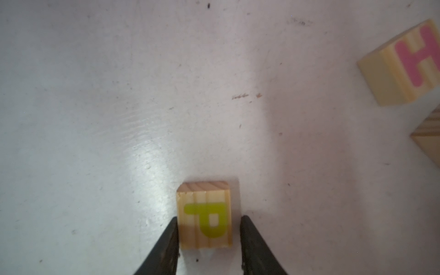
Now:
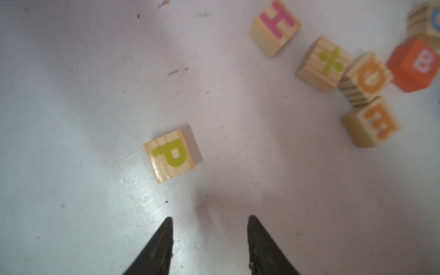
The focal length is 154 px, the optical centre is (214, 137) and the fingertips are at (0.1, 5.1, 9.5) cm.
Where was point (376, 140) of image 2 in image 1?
out of view
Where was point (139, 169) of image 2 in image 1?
[171, 213]
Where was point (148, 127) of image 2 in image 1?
[193, 162]
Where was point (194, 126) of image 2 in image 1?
[253, 175]
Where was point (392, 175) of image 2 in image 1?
out of view
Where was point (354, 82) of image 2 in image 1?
out of view
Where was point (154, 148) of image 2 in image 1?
[188, 203]
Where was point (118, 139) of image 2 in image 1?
[152, 167]
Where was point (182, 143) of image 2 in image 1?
[227, 209]
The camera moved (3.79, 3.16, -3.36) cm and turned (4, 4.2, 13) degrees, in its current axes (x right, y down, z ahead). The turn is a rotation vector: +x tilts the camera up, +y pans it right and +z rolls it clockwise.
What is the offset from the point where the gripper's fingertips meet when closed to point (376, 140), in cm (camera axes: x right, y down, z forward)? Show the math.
Match in image 1: out of view, so can't triangulate
Depth: about 12.4 cm
Right of the camera = (x - centre x) * depth / focal length = (376 - 214) * 12.4 / 154 = 13.0 cm
Down from the camera = (y - centre y) * depth / focal length = (140 - 137) * 12.4 / 154 = 0.2 cm
Offset = (right, down, depth) - fingertips = (13.0, 0.2, 12.4) - (0.1, 5.1, 9.5) = (12.9, -4.9, 2.9) cm
Between the fingers? no
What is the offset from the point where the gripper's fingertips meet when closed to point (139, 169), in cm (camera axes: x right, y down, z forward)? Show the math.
Match in image 1: (171, 213)
Lens distortion: small
With the camera's turn undone = (171, 213) rotated by (-4, -4.2, -13) degrees = (177, 238)
Shift in y = 238 - 169 = 69 px
Pixels from centre = 238 - 137 = 101 px
Depth = (focal length * move down - pixels from centre * move ahead) / shift = (154 * 3.16 - 101 * (-3.36)) / 69 = (486.64 - (-339.36)) / 69 = 826 / 69 = 12.0 cm
Right of the camera: about -5.8 cm
Down from the camera: about 2.3 cm
Offset = (right, down, depth) - fingertips = (-5.8, 2.3, 12.0) - (0.1, 5.1, 9.5) = (-5.9, -2.8, 2.5) cm
Between the fingers? no
